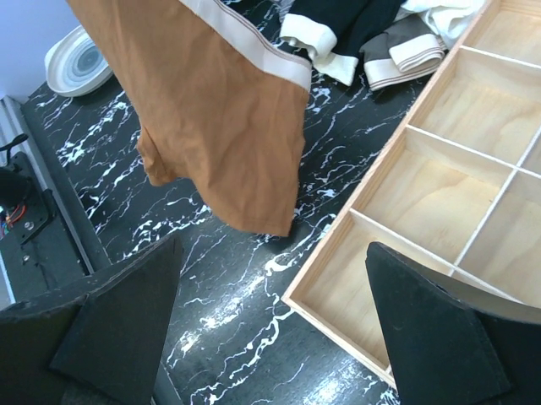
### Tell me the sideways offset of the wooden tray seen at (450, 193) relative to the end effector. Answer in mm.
Right 191 mm

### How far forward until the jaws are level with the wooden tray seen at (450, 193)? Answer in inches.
6.1 in

